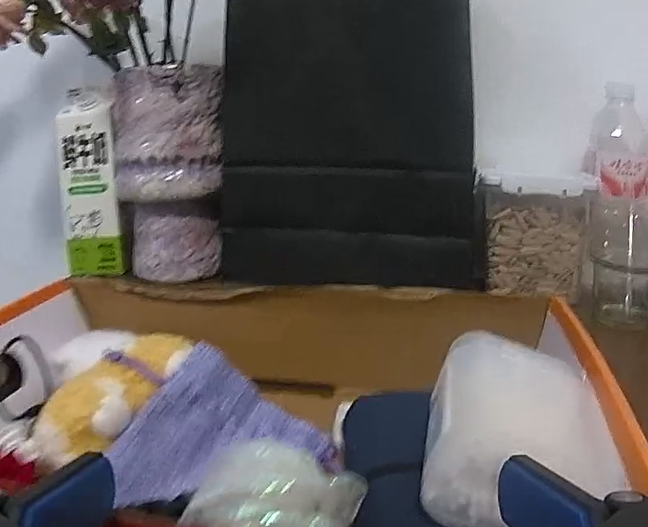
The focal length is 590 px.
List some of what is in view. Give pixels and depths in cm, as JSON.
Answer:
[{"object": "iridescent bag", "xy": [268, 489], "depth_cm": 18.4}, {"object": "container", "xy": [491, 429], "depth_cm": 19.2}]

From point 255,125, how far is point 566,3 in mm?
361

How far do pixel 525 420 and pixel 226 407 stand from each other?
0.488ft

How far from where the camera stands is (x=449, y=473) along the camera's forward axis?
0.613 feet

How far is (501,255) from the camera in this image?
1.783 ft

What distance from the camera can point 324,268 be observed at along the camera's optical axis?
0.581 m

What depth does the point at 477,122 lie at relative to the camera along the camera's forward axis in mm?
622

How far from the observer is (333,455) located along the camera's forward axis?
0.292 metres

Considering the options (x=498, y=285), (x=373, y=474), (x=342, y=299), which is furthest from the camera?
(x=498, y=285)

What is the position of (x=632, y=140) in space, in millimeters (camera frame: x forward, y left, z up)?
(549, -320, 134)

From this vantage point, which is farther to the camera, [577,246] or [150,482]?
[577,246]

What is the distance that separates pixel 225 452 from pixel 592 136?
537 mm

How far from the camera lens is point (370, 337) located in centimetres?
35.6

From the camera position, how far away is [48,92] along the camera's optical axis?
29.70 inches

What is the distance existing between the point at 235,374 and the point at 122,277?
0.430m

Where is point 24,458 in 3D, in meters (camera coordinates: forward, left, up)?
(0.241, 0.141, -0.089)

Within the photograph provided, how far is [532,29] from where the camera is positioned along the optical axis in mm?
581

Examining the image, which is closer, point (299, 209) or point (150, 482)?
point (150, 482)
